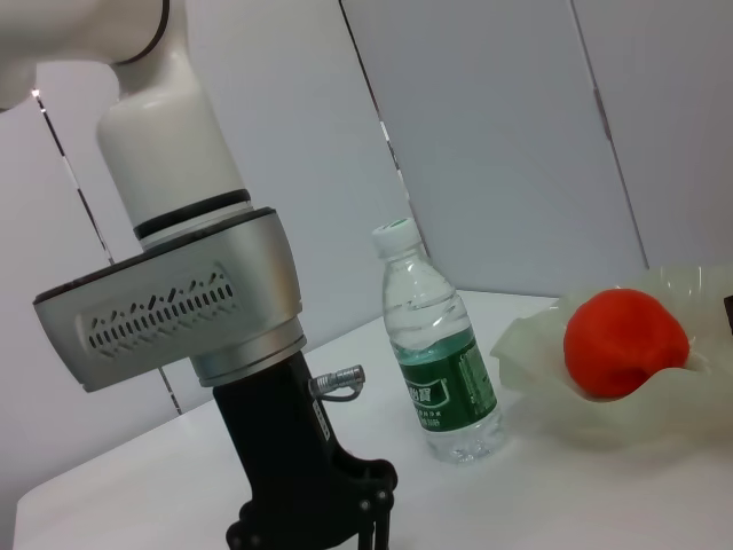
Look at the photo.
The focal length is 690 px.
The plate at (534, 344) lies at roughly 556 millimeters from the camera.
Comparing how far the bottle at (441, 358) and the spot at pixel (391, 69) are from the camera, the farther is the spot at pixel (391, 69).
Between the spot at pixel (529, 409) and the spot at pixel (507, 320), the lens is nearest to the spot at pixel (529, 409).
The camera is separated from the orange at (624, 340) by 491 millimeters.
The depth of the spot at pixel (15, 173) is 789 millimeters.
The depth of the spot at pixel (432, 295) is 480 millimeters.
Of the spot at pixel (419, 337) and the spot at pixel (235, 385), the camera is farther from the spot at pixel (419, 337).
